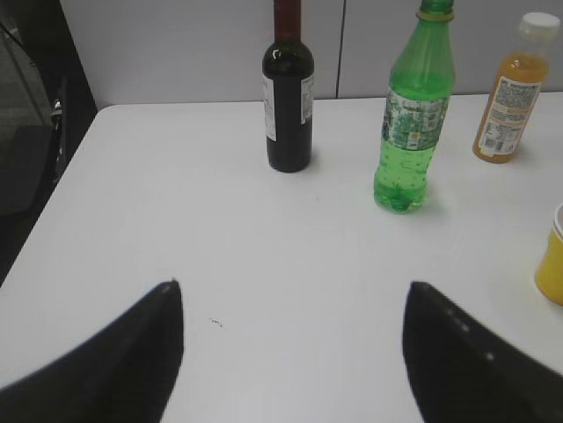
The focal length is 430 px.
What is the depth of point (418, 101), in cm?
40.4
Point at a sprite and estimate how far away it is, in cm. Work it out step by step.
Pixel: (409, 115)
Opposite edges: (386, 100), (446, 109)
Span in pixels = √((446 - 386)² + (109 - 100)²) = 61 px
Physical span ≈ 5.7 cm
Depth = focal length · physical span / span in pixels = 430 · 5.7 / 61 = 40.2 cm
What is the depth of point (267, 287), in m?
0.409
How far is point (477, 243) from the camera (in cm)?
45.3
